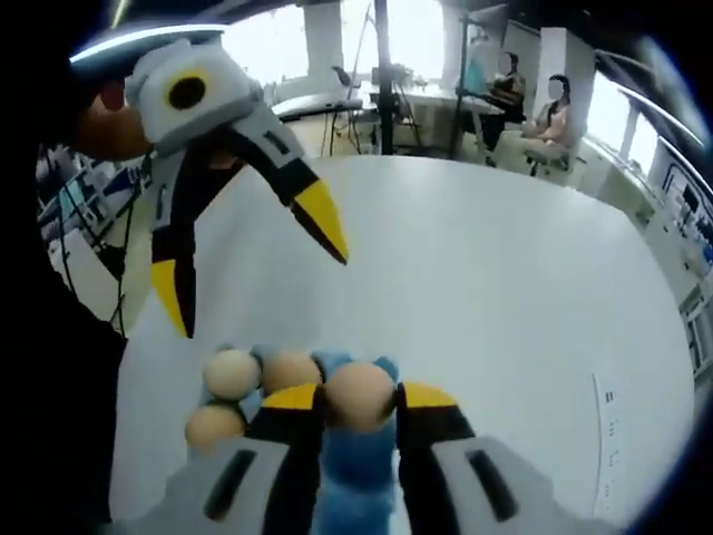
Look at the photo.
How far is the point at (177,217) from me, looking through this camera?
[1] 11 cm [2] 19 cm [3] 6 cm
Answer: [1] 11 cm
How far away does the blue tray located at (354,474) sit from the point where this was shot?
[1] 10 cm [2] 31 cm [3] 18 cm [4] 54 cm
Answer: [1] 10 cm
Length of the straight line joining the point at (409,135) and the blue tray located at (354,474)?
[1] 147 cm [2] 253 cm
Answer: [2] 253 cm
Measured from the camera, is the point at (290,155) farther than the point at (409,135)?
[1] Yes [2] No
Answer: [2] No
